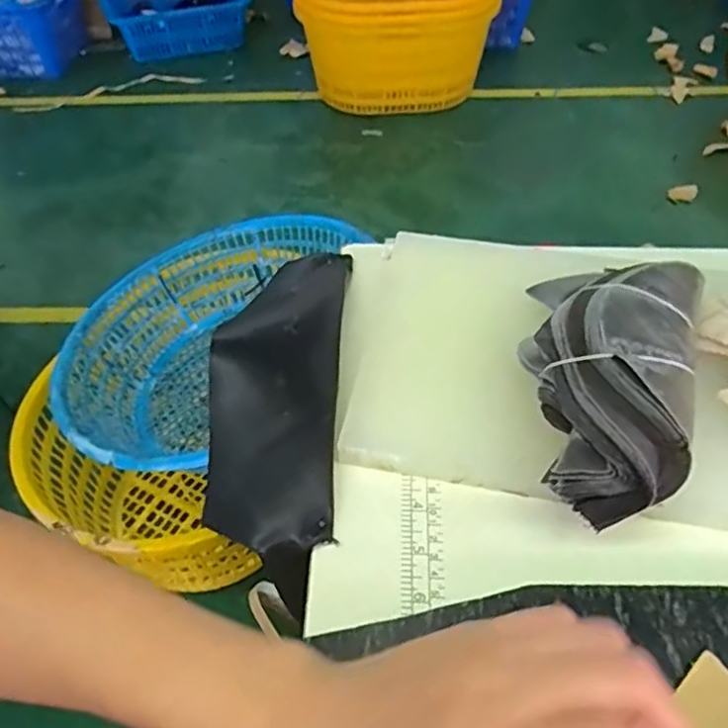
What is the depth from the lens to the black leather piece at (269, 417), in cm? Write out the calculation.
Edge pixels: (325, 253), (301, 624)
Physical size across the line of sight ≈ 23.1 cm
Size in the image = √((325 - 301)² + (624 - 253)²) = 372 px
Focal length ≈ 640 px
Distance from the camera = focal length · physical size / size in the image = 640 · 23.1 / 372 = 39.7 cm
